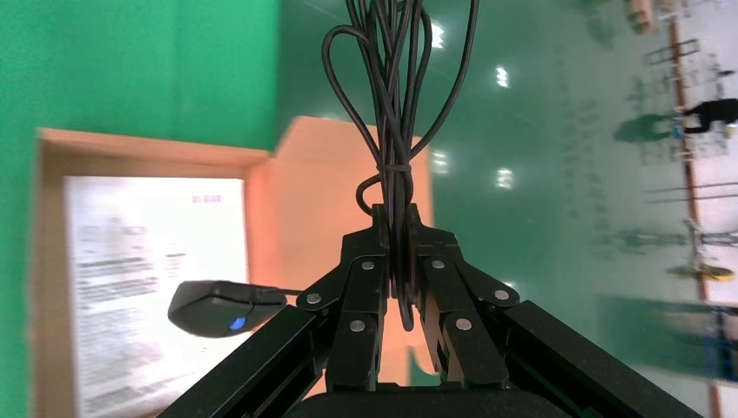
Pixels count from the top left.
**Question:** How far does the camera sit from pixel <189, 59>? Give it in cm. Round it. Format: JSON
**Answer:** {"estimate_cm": 39}

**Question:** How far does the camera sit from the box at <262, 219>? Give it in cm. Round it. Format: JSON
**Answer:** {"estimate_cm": 42}

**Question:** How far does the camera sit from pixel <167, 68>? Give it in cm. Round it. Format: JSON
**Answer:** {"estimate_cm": 38}

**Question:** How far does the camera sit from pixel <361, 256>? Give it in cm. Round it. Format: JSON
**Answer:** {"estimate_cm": 12}

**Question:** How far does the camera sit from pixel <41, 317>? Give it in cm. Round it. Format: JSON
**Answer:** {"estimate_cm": 29}

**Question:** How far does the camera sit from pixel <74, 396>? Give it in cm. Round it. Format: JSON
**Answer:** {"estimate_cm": 30}

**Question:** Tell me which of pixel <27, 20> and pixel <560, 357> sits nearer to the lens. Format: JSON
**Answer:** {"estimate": "pixel <560, 357>"}

